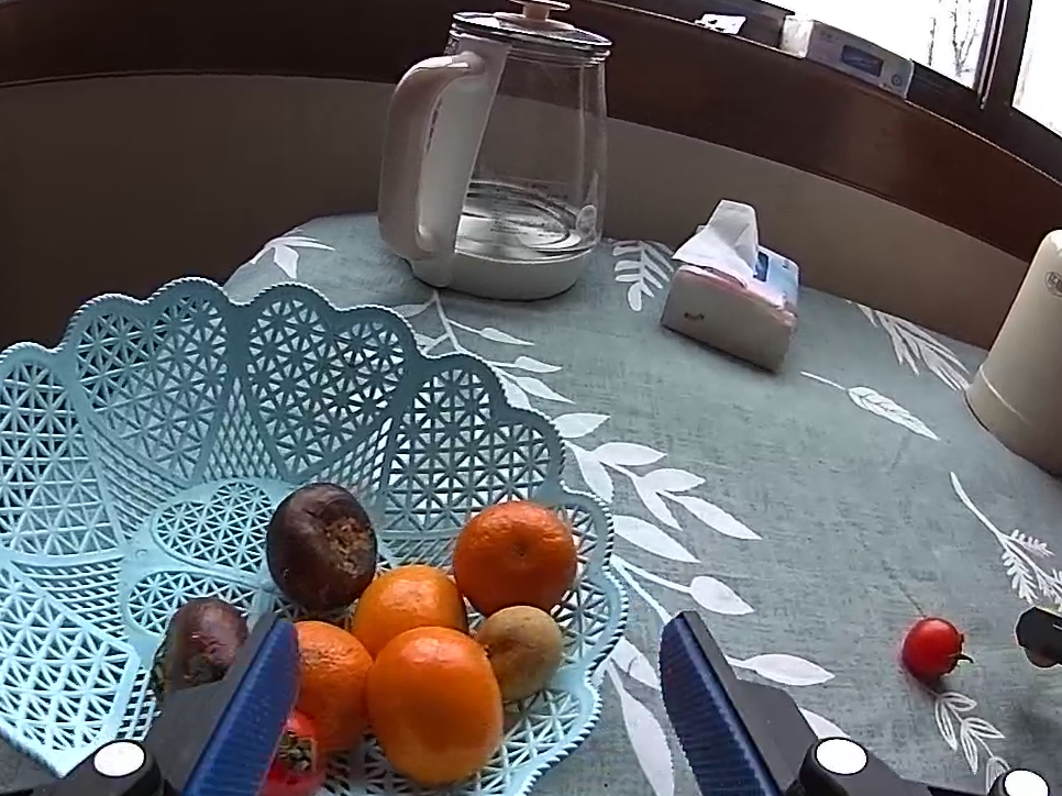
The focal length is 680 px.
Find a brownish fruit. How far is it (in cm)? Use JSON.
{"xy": [521, 647], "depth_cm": 18.8}
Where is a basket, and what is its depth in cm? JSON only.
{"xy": [98, 416], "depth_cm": 21.9}
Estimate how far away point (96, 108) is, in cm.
59.2
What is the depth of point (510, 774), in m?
0.159
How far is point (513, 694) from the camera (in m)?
0.187
